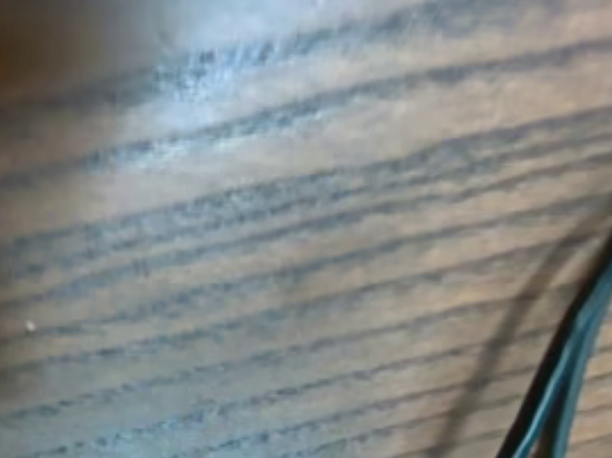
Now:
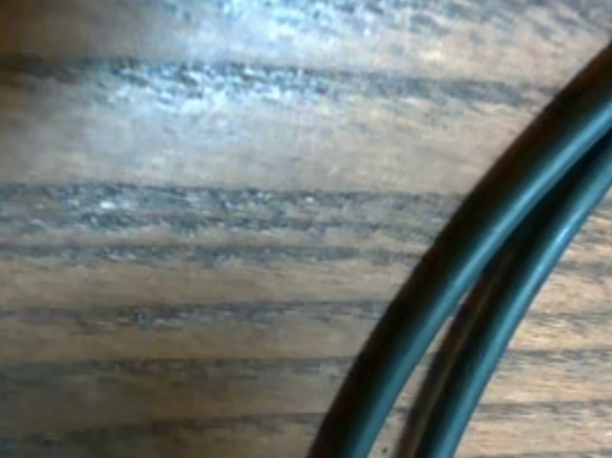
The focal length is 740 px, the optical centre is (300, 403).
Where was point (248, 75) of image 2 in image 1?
out of view
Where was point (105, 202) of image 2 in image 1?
out of view
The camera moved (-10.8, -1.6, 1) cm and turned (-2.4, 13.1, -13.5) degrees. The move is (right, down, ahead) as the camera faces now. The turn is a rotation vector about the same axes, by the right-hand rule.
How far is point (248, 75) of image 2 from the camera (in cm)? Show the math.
Match in image 1: out of view, so can't triangulate
Depth by eye ≈ 5.6 cm
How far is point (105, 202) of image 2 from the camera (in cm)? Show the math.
Match in image 1: out of view, so can't triangulate
Depth by eye ≈ 5.7 cm
